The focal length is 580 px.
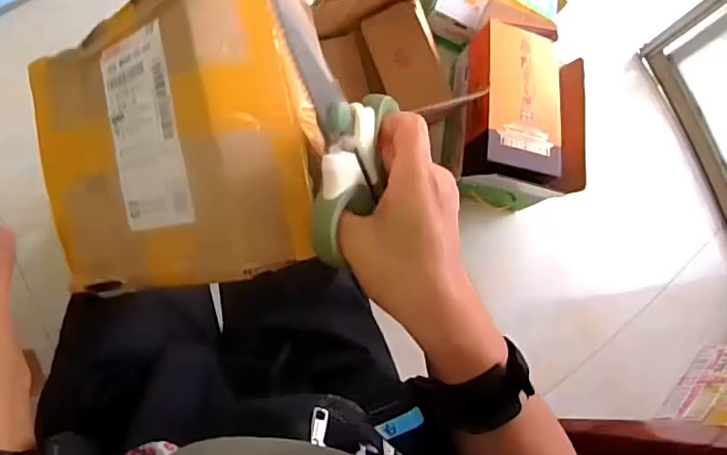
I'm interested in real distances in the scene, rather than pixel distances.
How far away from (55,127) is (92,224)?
8.2 centimetres

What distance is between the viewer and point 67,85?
0.382 m

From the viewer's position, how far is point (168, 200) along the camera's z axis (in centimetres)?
34.4

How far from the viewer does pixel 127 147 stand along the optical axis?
0.361 meters

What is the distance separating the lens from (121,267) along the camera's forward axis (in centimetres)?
38.9

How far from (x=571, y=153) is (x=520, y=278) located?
1.013 feet

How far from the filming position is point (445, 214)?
0.313 meters

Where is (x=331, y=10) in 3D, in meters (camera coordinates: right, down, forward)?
(-0.050, -0.396, 1.017)

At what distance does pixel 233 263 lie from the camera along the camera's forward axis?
32.1 centimetres

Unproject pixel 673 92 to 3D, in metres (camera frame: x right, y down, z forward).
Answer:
(0.900, -0.340, 1.449)

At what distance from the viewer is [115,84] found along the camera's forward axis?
0.356 metres

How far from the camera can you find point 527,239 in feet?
4.166

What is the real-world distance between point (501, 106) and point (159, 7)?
0.806 m

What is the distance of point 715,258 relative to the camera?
1440mm

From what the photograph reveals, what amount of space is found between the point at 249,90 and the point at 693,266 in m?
1.481

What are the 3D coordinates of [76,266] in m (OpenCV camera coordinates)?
(-0.215, 0.034, 0.401)
